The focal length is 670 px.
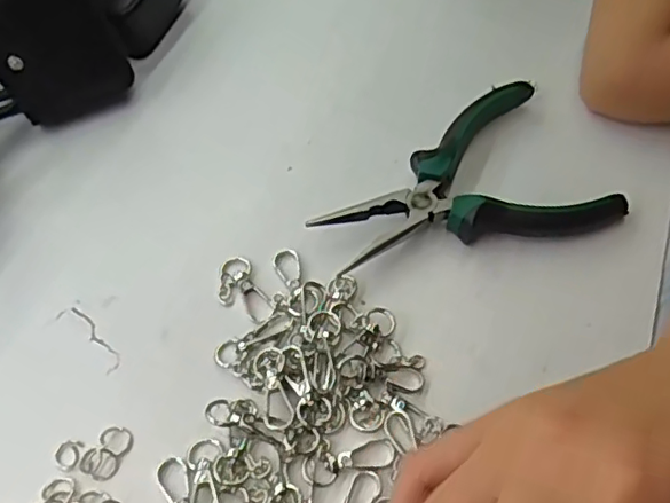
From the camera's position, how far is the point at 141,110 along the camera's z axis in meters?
0.404

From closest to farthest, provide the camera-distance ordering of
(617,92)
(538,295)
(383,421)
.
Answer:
(383,421), (538,295), (617,92)

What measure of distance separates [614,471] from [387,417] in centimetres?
15.9

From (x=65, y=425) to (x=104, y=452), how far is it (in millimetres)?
24

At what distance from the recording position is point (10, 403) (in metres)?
0.306

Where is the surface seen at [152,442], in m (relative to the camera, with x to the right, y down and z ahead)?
(-0.078, 0.083, 0.292)

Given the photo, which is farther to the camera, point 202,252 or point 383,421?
point 202,252

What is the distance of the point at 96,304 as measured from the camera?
33.0 centimetres

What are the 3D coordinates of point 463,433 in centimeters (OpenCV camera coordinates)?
(3.8, 5.4, 19.8)

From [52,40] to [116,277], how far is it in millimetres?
132

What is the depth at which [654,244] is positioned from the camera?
0.341 meters

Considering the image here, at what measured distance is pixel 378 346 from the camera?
31.2cm

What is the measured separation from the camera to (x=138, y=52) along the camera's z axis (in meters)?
0.410

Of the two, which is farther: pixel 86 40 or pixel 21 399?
pixel 86 40

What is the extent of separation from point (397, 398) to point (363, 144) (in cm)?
14.6

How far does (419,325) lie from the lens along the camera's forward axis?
12.47 inches

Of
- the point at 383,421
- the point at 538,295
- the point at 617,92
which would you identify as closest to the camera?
the point at 383,421

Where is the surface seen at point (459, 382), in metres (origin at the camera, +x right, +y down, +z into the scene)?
(0.058, 0.060, 0.306)

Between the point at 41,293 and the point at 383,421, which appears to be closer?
the point at 383,421

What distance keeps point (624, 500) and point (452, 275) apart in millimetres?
196

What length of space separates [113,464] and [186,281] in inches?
3.63

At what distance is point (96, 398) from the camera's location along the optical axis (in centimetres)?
30.5

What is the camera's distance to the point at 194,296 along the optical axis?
0.331 m
